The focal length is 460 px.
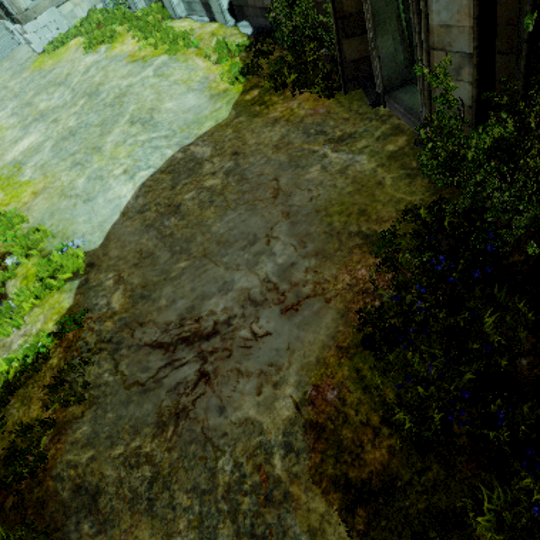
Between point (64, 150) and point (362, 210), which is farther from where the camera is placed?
point (64, 150)

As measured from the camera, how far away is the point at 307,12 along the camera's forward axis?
12.4 metres

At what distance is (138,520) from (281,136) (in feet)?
26.7

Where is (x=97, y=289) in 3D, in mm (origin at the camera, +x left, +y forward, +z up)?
(3455, 9424, -353)

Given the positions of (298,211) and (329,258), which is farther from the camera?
(298,211)

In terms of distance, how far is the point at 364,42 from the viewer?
10.0 m

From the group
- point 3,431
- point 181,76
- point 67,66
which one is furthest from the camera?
point 67,66

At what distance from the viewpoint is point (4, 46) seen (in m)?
25.3

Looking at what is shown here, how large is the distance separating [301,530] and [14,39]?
29310 mm

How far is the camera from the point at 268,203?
31.2 ft

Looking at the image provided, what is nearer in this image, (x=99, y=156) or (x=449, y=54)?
(x=449, y=54)

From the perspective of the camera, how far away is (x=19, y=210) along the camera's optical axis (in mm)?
12501

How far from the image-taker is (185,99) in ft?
45.3

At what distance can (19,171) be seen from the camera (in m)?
14.1

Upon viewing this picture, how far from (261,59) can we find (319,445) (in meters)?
11.5

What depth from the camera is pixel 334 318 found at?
7262mm

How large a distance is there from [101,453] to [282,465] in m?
2.82

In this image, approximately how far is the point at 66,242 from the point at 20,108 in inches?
436

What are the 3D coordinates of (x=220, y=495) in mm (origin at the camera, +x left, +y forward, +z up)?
(640, 6357, -2939)

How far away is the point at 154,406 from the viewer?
7513 millimetres

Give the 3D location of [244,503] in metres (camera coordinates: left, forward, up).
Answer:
(0.31, 6.17, -2.96)

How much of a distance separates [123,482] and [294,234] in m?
4.84

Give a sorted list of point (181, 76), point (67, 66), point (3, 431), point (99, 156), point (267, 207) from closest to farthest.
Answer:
point (3, 431) → point (267, 207) → point (99, 156) → point (181, 76) → point (67, 66)
